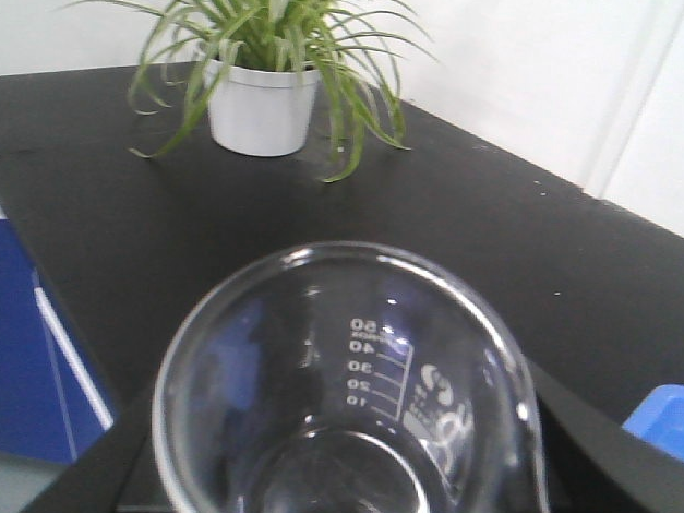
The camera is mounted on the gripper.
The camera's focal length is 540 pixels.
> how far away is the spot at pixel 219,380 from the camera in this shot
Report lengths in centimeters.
10.6
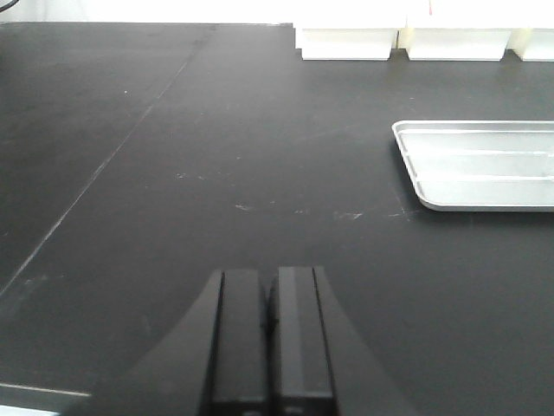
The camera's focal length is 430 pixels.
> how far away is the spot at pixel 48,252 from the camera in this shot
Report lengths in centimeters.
32.8
